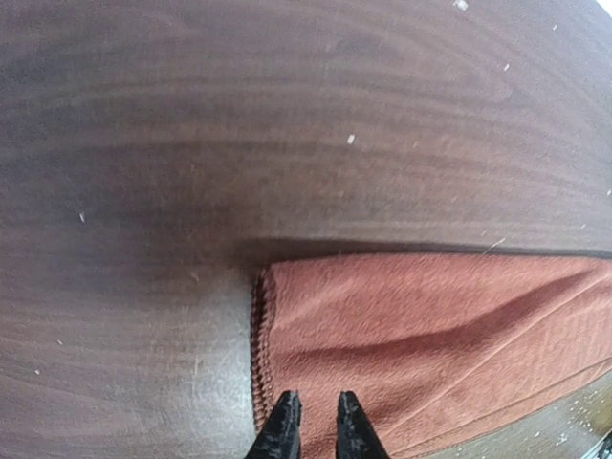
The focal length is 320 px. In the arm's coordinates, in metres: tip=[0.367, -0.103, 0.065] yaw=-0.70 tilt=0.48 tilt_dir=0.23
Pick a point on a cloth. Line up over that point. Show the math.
Cloth: pixel (451, 346)
Going straight down, the gripper lands at: (281, 345)
Error right in the image ≈ 0.101 m
Error up in the image ≈ -0.014 m
Image right, in the arm's axes = (cos(yaw), sin(yaw)) = (cos(-0.70), sin(-0.70)) = (0.765, -0.644)
Image up, in the arm's axes = (-sin(yaw), cos(yaw)) = (0.644, 0.765)
Move = error right * image right + error up * image up = 0.101 * (0.765, -0.644) + (-0.014) * (0.644, 0.765) = (0.068, -0.076) m
Target = tip + move = (0.367, -0.103) + (0.068, -0.076) = (0.435, -0.179) m
Distance to move = sqrt(0.068^2 + (-0.076)^2) = 0.102 m
Lined up before the move (within 0.02 m)? 0.102 >= 0.02, so no
